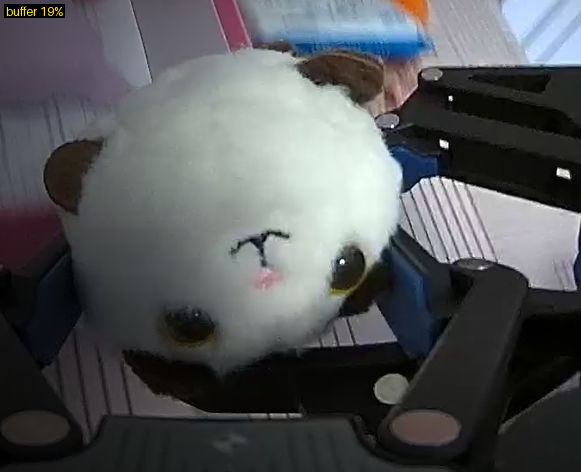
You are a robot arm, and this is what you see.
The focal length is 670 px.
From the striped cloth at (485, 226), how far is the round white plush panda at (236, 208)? Around 37 centimeters
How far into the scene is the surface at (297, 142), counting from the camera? Around 11 centimeters
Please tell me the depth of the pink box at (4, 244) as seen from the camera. Around 21 centimeters
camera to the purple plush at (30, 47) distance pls Around 31 centimeters
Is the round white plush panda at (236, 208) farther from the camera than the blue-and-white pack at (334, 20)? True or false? False
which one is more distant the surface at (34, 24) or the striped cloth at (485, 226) The striped cloth at (485, 226)
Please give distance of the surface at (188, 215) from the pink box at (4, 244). Around 13 centimeters
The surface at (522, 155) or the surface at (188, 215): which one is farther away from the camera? The surface at (522, 155)
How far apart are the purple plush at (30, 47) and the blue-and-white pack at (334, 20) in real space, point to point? Around 18 centimeters
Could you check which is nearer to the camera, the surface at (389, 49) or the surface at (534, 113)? The surface at (534, 113)
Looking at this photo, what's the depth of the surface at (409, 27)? Around 39 centimeters
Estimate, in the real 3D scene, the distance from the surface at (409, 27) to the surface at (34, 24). Around 22 centimeters
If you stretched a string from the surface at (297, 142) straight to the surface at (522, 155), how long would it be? Around 8 centimeters
